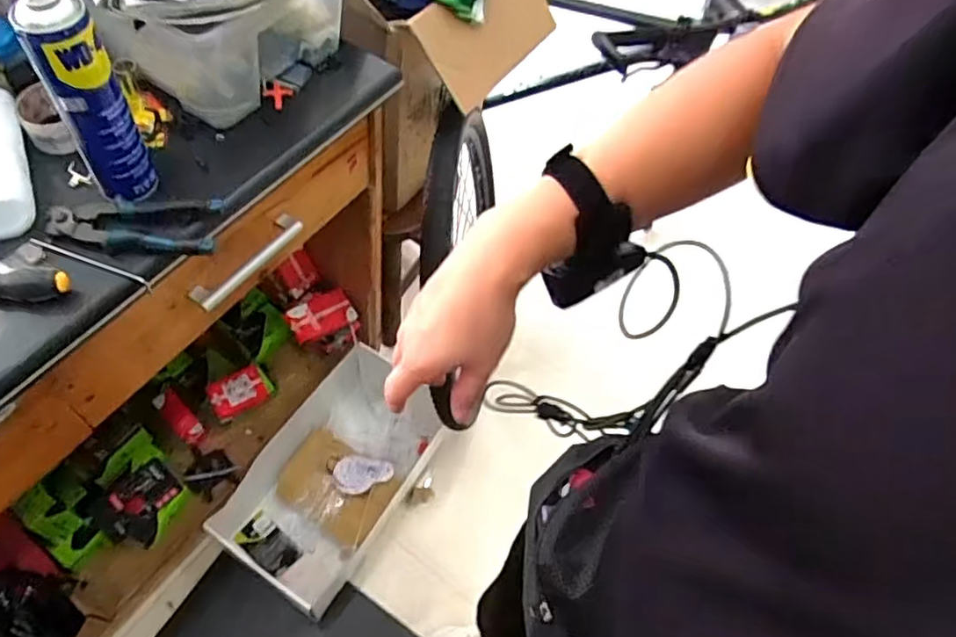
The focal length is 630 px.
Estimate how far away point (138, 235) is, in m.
0.683
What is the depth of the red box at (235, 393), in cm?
135.0
